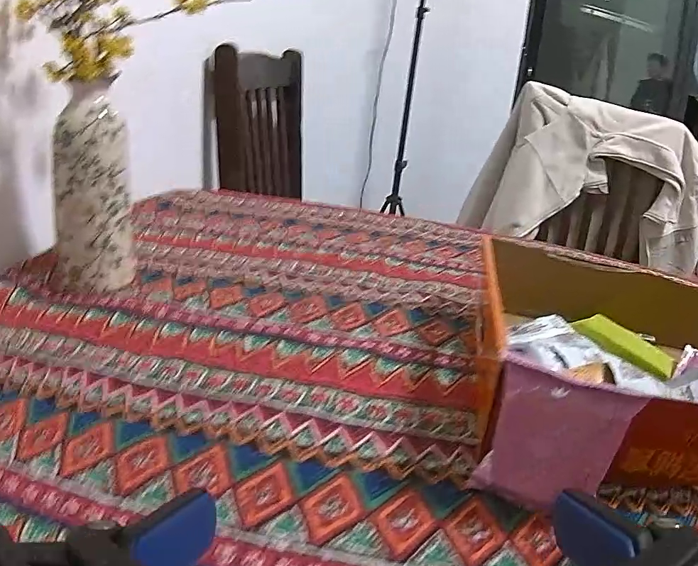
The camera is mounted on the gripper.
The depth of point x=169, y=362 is 14.2 in.
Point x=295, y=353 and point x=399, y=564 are 7.7 in apart.
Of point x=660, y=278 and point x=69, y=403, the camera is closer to point x=69, y=403.
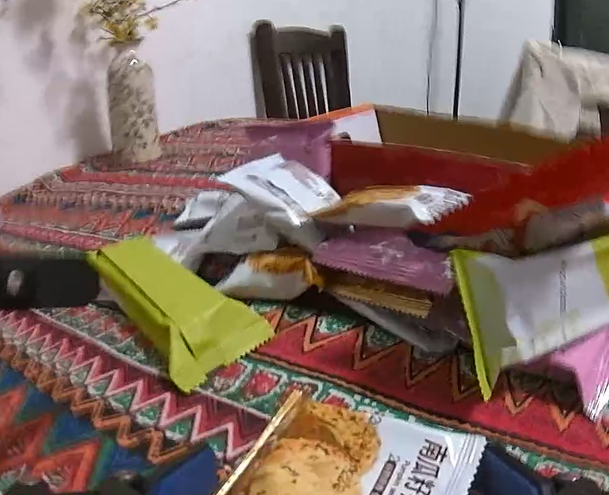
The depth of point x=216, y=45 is 35.4 in.
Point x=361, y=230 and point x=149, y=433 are 5.5 in apart.
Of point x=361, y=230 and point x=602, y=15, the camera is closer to point x=361, y=230.
